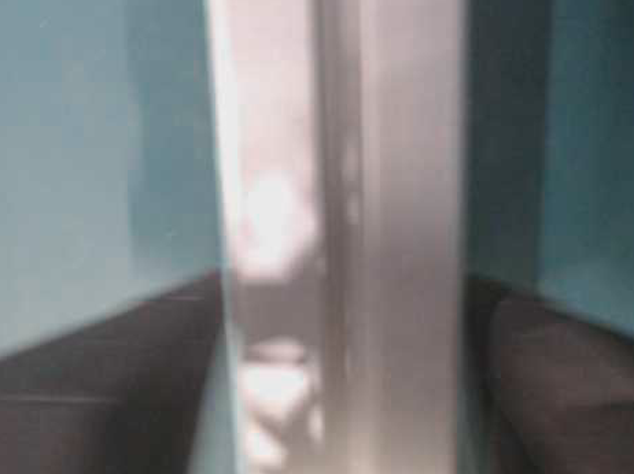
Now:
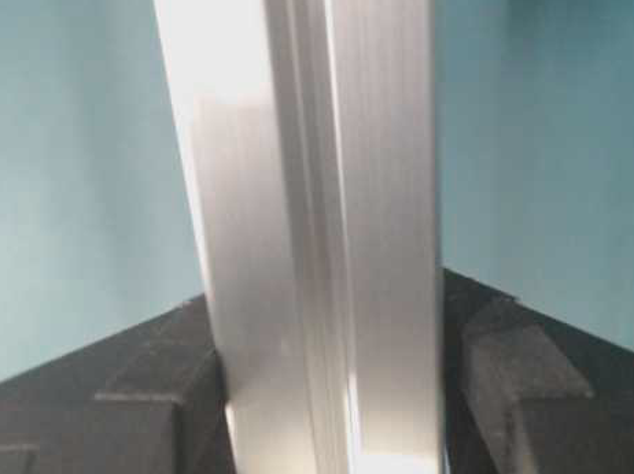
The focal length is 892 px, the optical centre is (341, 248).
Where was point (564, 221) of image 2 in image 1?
out of view
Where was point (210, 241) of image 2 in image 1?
moved
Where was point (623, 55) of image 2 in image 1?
out of view
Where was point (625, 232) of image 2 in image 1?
out of view
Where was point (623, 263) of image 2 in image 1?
out of view
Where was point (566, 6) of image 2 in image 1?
out of view
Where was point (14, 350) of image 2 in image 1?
out of view
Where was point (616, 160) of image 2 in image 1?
out of view
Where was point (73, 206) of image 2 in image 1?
out of view
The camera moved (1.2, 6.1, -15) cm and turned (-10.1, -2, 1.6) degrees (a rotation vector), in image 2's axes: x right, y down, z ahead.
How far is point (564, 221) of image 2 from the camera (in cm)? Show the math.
In image 1: out of view, so can't triangulate
Depth ≈ 35.1 cm
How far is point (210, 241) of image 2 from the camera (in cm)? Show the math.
In image 1: it moved, so can't triangulate
Depth ≈ 10.7 cm
